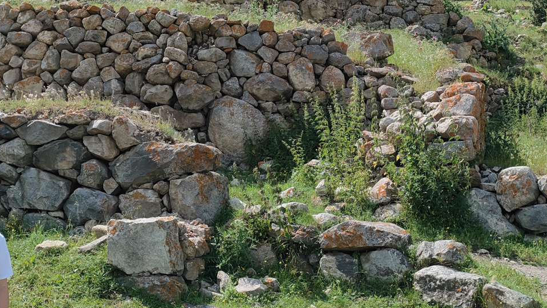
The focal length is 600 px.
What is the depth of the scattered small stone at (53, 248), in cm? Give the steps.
Edges: (35, 247), (68, 247)
Actual size: about 34.0 cm
Size in pixels = 68 - 35 = 33 px
Depth = focal length * actual size / size in pixels = 600 * 34.0 / 33 = 618.2 cm
